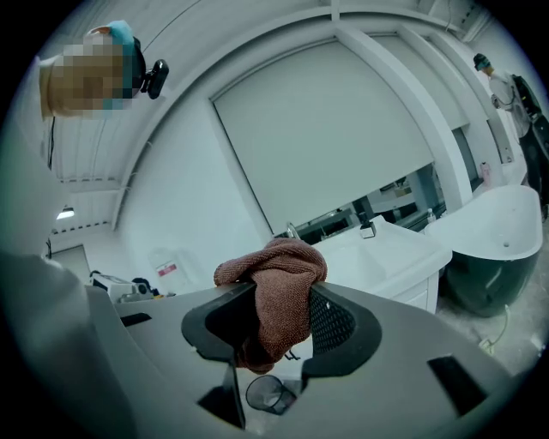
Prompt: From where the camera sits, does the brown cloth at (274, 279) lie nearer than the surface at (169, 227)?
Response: Yes

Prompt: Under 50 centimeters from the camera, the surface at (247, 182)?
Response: No

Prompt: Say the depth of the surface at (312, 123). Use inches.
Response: Roughly 34.6 inches.

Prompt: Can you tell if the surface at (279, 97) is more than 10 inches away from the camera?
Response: Yes

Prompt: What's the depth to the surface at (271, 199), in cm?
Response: It's roughly 104.8 centimeters from the lens.

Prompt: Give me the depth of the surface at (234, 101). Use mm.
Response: The depth is 1051 millimeters.

